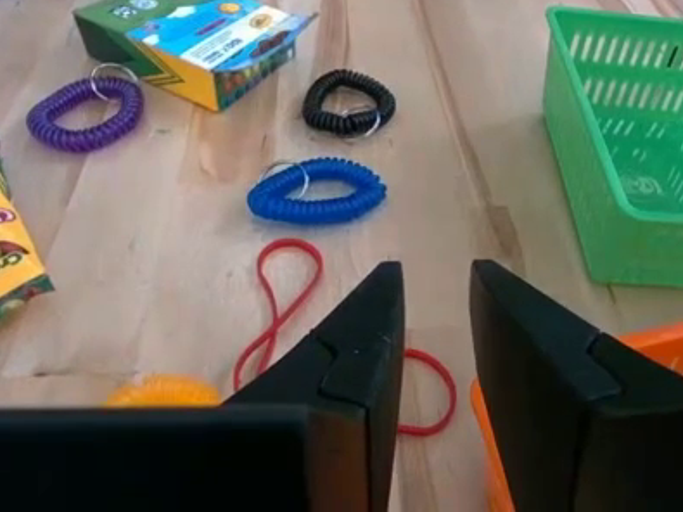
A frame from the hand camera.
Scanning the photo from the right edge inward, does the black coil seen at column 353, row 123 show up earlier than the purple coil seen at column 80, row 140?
yes
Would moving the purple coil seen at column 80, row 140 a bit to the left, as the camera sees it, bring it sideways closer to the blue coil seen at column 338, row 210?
no
